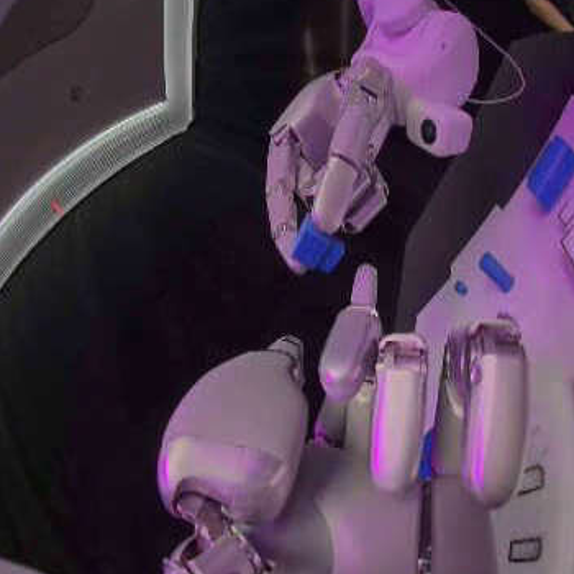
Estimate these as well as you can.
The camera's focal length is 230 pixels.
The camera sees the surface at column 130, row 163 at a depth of 120 cm.
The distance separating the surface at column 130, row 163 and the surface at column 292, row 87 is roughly 108 cm.
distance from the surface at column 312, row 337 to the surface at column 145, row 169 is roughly 128 cm
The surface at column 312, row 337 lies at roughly 82 cm from the camera.
